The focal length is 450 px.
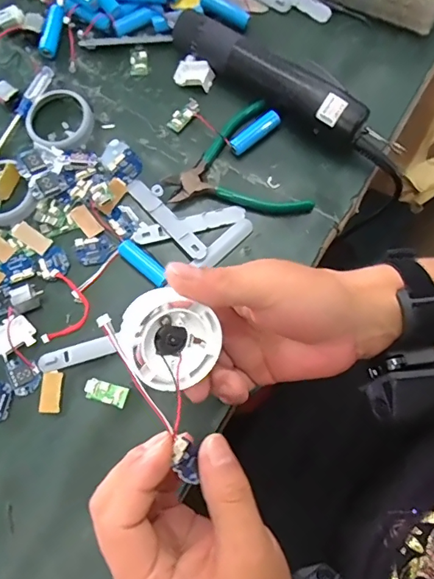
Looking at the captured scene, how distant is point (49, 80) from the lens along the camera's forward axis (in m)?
0.413

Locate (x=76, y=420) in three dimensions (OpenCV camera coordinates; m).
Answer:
(-0.108, 0.100, 0.346)

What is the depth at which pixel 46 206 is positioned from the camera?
386 mm

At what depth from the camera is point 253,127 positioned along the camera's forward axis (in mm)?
399

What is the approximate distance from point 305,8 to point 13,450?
1.531 feet

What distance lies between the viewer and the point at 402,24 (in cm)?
41.7

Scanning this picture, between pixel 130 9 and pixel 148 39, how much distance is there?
0.031m

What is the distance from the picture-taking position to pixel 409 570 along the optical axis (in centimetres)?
31.5

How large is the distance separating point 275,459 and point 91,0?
1.591ft

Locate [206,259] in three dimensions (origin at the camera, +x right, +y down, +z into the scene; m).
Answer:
(-0.009, -0.024, 0.372)

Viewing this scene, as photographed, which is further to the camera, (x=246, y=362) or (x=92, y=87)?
(x=92, y=87)

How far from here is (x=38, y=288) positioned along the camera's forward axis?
0.369 meters

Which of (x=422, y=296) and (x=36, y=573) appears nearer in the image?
(x=422, y=296)

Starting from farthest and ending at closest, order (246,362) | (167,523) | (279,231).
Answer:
(279,231)
(246,362)
(167,523)

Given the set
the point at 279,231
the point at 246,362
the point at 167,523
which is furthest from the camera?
the point at 279,231

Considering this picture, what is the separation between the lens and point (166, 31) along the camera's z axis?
42.1 cm

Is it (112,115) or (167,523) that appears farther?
(112,115)

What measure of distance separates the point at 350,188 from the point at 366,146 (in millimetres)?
37

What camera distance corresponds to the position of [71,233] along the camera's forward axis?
383mm

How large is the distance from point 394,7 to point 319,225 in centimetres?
21.3

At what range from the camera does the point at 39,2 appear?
0.436 m

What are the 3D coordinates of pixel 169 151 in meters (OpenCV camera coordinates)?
(-0.042, -0.123, 0.400)

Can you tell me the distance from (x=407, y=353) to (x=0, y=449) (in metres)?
0.302
